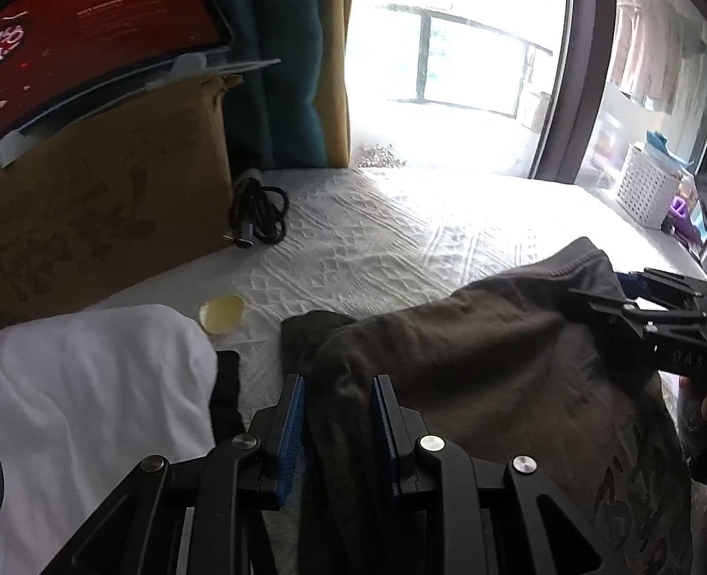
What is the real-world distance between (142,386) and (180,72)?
19.1 centimetres

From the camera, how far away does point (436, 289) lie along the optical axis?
20.9 centimetres

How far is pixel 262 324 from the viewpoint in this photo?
0.178 meters

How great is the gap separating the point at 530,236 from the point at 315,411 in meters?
0.271

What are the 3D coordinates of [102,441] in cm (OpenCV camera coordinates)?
(-10.2, 6.1, 8.2)

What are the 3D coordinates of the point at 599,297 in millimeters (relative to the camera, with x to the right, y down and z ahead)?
(154, 3, 146)

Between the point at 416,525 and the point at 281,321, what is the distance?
0.129 m

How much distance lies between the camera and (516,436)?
0.364 feet

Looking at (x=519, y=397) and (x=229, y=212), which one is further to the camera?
(x=229, y=212)

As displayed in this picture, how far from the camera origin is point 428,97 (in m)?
1.573

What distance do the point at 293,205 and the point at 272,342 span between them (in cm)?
14.5

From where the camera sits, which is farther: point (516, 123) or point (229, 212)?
point (516, 123)

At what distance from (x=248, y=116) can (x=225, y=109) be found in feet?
0.080

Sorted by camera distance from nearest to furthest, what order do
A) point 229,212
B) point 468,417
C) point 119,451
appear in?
point 119,451 → point 468,417 → point 229,212

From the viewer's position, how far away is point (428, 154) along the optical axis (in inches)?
68.13

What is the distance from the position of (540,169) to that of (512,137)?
63.84 inches

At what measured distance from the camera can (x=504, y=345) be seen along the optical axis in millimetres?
142

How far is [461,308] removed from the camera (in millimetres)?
161

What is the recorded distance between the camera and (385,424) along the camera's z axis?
85 mm

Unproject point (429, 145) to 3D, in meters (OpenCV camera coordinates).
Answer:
(0.466, -0.864, 1.694)

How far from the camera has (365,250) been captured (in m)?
0.233

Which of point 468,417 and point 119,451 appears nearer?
point 119,451

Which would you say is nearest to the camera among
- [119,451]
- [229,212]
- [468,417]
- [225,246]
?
[119,451]
